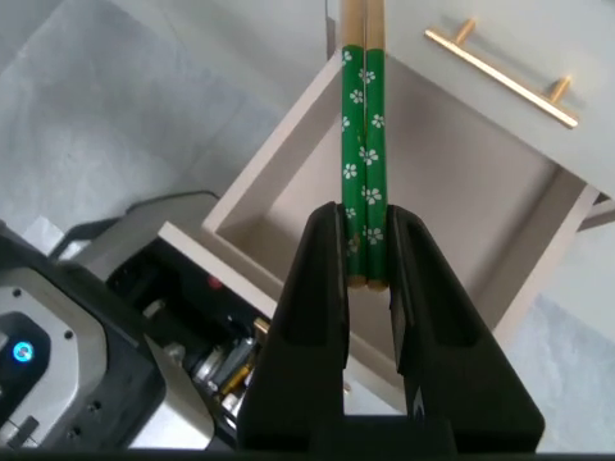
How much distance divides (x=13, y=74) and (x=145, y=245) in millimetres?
771

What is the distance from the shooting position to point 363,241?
0.13 m

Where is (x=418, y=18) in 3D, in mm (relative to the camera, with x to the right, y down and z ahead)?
(105, -201, 387)

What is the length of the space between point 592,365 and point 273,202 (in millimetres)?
836

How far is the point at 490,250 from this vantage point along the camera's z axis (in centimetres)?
59.2

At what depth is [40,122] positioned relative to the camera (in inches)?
44.65

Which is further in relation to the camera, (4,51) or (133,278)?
(4,51)

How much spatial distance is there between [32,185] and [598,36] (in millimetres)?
1247

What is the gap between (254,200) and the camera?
54.6cm

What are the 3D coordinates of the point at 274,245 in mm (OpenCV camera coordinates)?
(-47, 22, 623)

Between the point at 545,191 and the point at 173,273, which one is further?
the point at 173,273

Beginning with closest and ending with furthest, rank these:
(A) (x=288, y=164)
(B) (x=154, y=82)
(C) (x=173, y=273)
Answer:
1. (A) (x=288, y=164)
2. (C) (x=173, y=273)
3. (B) (x=154, y=82)

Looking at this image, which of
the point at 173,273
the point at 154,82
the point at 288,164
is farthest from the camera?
the point at 154,82

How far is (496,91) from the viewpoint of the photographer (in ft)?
1.34

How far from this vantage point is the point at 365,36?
15.1 cm

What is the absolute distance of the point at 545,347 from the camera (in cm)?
93.3

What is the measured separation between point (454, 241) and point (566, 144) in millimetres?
223

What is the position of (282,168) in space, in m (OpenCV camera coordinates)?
(-0.033, -0.084, 0.568)

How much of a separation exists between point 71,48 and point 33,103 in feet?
0.58

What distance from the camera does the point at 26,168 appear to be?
44.55 inches

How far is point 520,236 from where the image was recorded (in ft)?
1.85

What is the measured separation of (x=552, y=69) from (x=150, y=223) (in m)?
0.67
